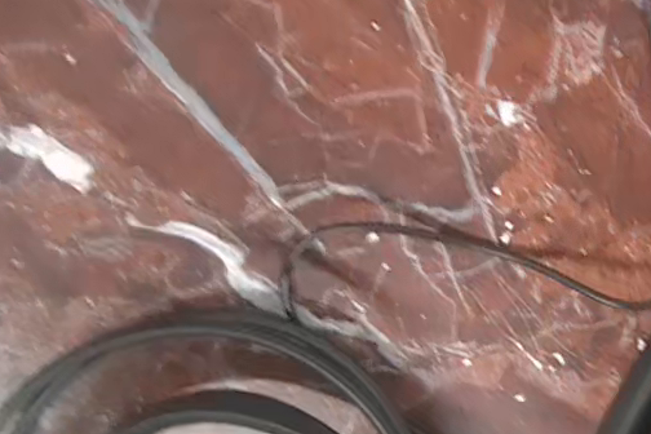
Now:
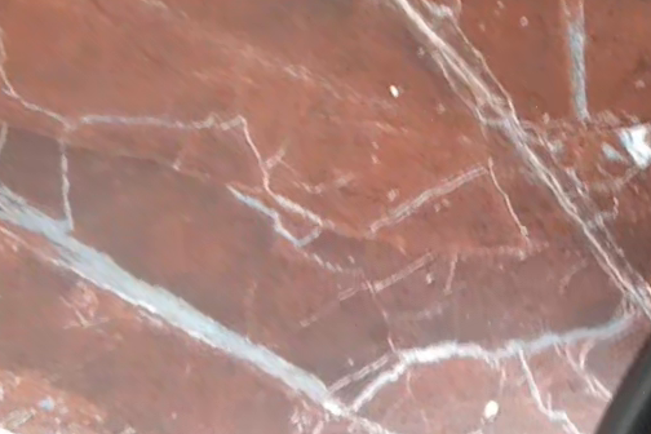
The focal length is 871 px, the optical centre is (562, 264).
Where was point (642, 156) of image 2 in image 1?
[507, 120]
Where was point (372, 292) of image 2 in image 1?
[323, 139]
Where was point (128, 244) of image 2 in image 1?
[180, 53]
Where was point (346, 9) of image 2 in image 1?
out of view
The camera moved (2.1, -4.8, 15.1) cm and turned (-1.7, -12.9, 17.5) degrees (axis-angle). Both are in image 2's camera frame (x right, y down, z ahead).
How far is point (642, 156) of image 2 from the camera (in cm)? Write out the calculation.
Same point in image 1: (507, 120)
Lens distortion: small, but non-square pixels can throw off triangulation
Estimated depth: about 23.4 cm
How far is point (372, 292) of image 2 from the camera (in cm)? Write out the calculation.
Same point in image 1: (323, 139)
Lens distortion: small, but non-square pixels can throw off triangulation
Estimated depth: about 23.3 cm
